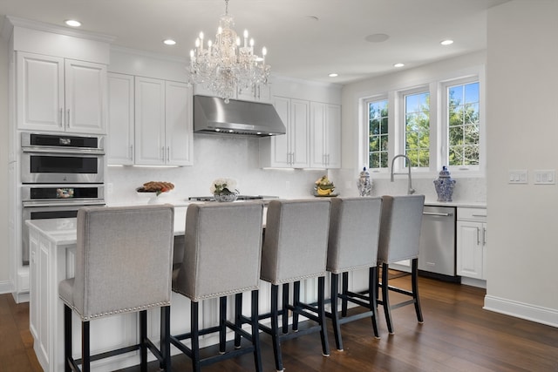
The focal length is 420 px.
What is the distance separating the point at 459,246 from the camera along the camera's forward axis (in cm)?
455

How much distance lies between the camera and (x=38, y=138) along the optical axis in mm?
3932

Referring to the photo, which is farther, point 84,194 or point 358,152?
point 358,152

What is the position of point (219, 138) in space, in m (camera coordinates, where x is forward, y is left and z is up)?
(5.71, 0.81, 0.65)

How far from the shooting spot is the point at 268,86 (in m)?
5.66

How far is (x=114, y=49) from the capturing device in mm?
4621

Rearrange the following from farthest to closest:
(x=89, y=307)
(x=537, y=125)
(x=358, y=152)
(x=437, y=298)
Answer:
(x=358, y=152) → (x=437, y=298) → (x=537, y=125) → (x=89, y=307)

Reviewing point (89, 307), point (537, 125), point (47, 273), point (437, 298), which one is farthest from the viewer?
point (437, 298)

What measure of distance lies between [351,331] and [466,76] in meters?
3.41

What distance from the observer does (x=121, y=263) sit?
1.99m

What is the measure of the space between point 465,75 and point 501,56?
1473mm

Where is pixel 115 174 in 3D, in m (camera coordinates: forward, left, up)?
(4.91, 1.91, 0.13)

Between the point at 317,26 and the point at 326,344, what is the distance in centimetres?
288

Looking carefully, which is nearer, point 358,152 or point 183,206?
point 183,206

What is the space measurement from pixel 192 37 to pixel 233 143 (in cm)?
181

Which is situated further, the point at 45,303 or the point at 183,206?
the point at 183,206

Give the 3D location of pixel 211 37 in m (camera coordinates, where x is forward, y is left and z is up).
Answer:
(4.31, 0.69, 1.52)

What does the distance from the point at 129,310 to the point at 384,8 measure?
3109mm

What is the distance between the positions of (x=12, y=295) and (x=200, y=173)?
8.07 feet

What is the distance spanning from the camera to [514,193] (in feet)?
11.4

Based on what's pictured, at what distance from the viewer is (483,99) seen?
15.6 feet

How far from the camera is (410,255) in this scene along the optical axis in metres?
3.33

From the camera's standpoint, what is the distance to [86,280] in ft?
6.30
